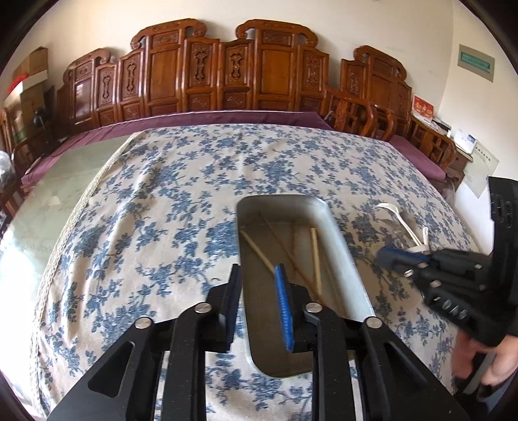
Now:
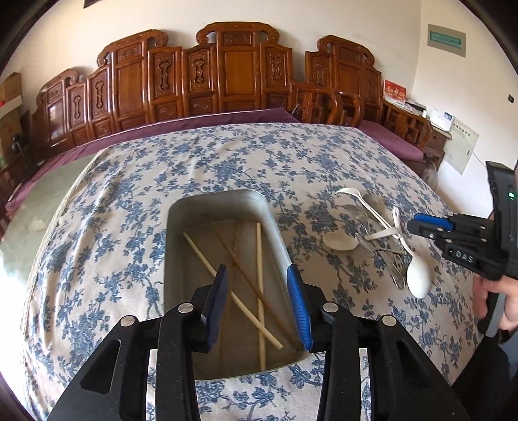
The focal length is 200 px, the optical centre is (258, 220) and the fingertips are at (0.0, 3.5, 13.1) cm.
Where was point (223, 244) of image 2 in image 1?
[281, 245]
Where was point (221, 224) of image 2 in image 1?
[278, 226]
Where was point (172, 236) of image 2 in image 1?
[237, 233]
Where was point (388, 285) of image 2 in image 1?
[417, 296]
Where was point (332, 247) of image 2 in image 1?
[375, 258]
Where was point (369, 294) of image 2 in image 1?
[403, 302]
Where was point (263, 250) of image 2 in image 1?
[319, 255]
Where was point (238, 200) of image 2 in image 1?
[298, 205]
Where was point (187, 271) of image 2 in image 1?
[247, 271]
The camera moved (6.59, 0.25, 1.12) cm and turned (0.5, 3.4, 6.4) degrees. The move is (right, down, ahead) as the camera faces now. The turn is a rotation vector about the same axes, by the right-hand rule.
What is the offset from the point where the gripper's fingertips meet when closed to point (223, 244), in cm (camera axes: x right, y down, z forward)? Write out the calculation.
In image 1: (281, 245)
Lens distortion: small
Without the rotation = (281, 245) rotated by (-0.5, -3.4, -6.4) degrees = (272, 245)
Disparity in x = 272 - 223 = 49 px
Pixels from centre = 272 - 258 = 14 px
Depth = (focal length * move right - pixels from centre * move ahead) / disparity = (200 * 6.59 - 14 * 1.12) / 49 = (1318 - 15.68) / 49 = 1302.32 / 49 = 26.6 cm
Right of the camera = (x - centre x) * depth / focal length = (223 - 258) * 26.6 / 200 = -4.7 cm
Down from the camera = (y - centre y) * depth / focal length = (244 - 220) * 26.6 / 200 = 3.2 cm
From the fingertips = (right, down, depth) - fingertips = (-4.7, 3.2, 26.6) - (0.0, 3.5, 13.1) = (-4.7, -0.3, 13.5) cm
Would closing now pinch that exact spot? no
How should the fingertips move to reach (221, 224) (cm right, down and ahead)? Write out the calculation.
In image 1: (278, 226)
Lens distortion: small
Without the rotation = (278, 226) rotated by (-0.5, -3.4, -6.4) degrees = (267, 226)
Disparity in x = 267 - 221 = 46 px
Pixels from centre = 267 - 258 = 9 px
Depth = (focal length * move right - pixels from centre * move ahead) / disparity = (200 * 6.59 - 9 * 1.12) / 46 = (1318 - 10.08) / 46 = 1307.92 / 46 = 28.4 cm
Right of the camera = (x - centre x) * depth / focal length = (221 - 258) * 28.4 / 200 = -5.3 cm
Down from the camera = (y - centre y) * depth / focal length = (224 - 220) * 28.4 / 200 = 0.6 cm
From the fingertips = (right, down, depth) - fingertips = (-5.3, 0.6, 28.4) - (0.0, 3.5, 13.1) = (-5.3, -2.9, 15.3) cm
Would closing now pinch that exact spot? no
